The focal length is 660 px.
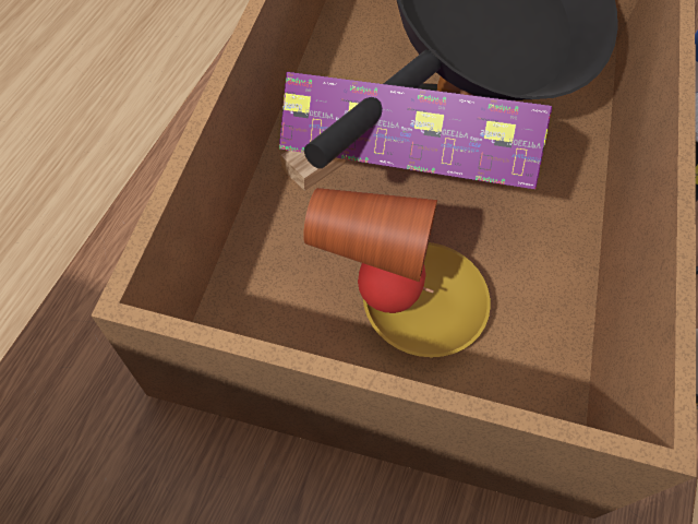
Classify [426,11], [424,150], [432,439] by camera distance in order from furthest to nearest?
1. [426,11]
2. [424,150]
3. [432,439]

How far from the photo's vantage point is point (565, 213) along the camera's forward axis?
70.4 cm

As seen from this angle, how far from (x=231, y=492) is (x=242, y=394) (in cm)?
10.2

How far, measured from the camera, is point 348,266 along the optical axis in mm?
660

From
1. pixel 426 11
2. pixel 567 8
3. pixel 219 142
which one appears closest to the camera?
pixel 219 142

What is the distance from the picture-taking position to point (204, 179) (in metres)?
0.557

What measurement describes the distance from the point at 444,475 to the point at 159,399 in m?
0.258

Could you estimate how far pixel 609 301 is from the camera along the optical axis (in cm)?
61.5

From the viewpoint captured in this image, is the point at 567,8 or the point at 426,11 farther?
the point at 567,8

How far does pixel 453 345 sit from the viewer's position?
1.987 ft

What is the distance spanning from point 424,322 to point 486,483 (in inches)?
6.13

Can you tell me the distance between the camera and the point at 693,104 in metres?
0.562

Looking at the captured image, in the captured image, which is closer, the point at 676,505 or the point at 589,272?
the point at 676,505

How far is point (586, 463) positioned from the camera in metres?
0.439

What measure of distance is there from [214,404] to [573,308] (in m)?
0.354

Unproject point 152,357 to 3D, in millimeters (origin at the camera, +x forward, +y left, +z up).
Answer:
(487, 145, -70)

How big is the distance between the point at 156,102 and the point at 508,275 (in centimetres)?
139.9

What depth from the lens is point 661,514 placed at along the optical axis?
56.0cm

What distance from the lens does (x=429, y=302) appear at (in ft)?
2.100

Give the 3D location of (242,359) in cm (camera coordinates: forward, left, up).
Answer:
(43.8, 7.1, -6.5)

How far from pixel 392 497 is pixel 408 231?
22.6 centimetres

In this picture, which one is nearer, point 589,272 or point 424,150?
point 424,150

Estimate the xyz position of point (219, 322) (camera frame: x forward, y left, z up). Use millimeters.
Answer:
(624, 122, -57)
